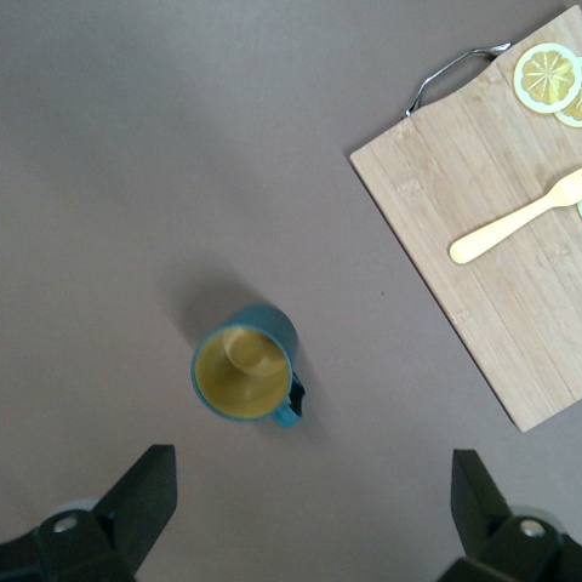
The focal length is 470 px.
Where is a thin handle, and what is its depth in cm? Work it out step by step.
Position in the image: (481, 239)
Edge pixels: (451, 258), (548, 199)
Apparent span = √((548 − 451)² + (258 − 199)²) = 114 px
Real span ≈ 10.4 cm
Depth = focal length × real span ÷ apparent span = 470 × 10.4 ÷ 114 = 42.9 cm
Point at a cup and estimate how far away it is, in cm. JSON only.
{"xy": [245, 378], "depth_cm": 46.2}
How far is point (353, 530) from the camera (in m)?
0.52
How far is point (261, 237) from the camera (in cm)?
45.4
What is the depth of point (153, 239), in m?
0.45
